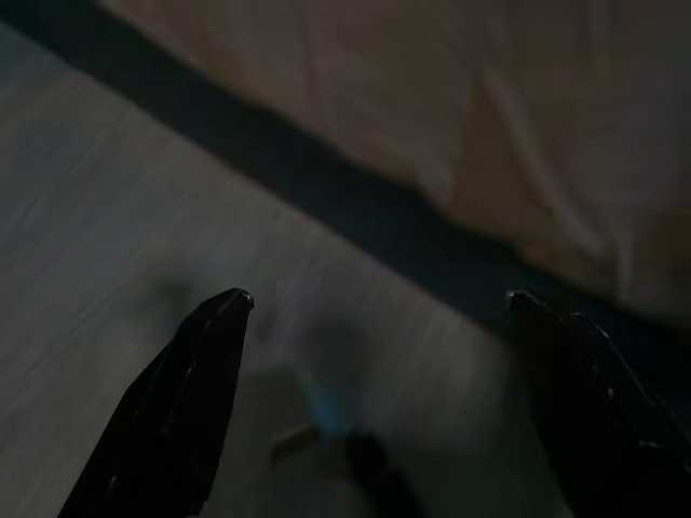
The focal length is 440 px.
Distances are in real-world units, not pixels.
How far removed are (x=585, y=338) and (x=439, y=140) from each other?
0.239 metres

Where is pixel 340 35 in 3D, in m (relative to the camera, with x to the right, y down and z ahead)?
(-0.006, -0.140, 0.275)

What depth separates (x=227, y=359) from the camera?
9.3 cm

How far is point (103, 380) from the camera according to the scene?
448 millimetres

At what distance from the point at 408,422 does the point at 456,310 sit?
13.9cm

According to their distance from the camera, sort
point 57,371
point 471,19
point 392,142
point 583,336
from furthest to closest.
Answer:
point 57,371 → point 392,142 → point 471,19 → point 583,336

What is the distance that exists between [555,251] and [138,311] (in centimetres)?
41.5

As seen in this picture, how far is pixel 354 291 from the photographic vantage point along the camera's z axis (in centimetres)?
51.4

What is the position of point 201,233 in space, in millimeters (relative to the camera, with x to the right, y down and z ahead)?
(-174, -28, 516)

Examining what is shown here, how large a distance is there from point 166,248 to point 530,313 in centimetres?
48.0

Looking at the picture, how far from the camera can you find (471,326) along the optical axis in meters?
0.517

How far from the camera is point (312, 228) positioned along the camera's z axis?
0.533m

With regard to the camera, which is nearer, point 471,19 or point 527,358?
point 527,358

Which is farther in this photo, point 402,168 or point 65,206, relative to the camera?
point 65,206

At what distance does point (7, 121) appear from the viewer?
54.3 cm

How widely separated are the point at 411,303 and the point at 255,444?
228 millimetres

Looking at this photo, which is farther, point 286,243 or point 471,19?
point 286,243

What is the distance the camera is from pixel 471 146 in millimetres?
287

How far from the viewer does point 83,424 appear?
43.2 cm

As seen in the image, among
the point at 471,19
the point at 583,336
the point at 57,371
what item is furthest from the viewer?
the point at 57,371

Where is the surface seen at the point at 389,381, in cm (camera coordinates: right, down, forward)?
(4.3, 13.6, 48.3)

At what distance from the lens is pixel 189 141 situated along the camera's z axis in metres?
0.555

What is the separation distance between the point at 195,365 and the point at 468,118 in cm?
24.3
